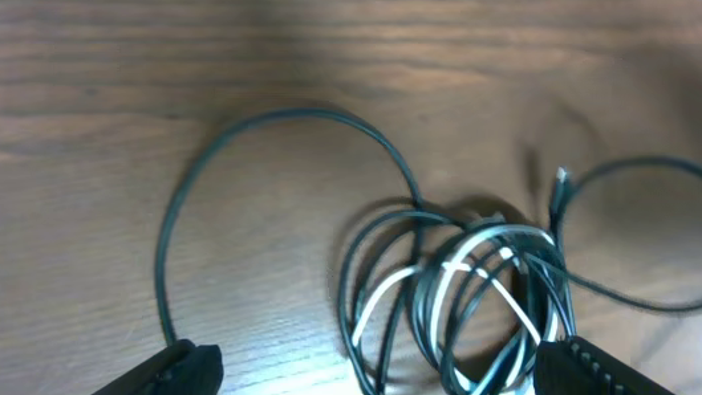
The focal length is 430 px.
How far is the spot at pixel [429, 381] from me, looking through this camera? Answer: It's about 254 millimetres away.
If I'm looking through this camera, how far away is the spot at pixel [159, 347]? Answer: I'd estimate 230 millimetres.
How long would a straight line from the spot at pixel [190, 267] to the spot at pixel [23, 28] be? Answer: Around 150 millimetres, point to point.
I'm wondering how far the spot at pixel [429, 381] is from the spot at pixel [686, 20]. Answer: approx 334 millimetres
